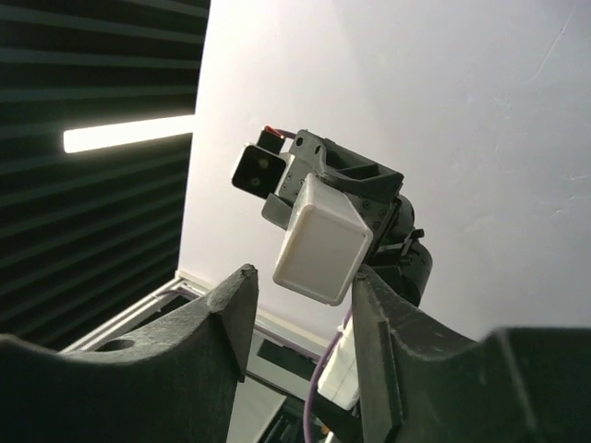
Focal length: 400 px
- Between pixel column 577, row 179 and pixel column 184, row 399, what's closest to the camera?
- pixel column 184, row 399
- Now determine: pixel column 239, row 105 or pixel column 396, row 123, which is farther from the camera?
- pixel column 239, row 105
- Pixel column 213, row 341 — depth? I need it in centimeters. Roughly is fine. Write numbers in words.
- eight centimetres
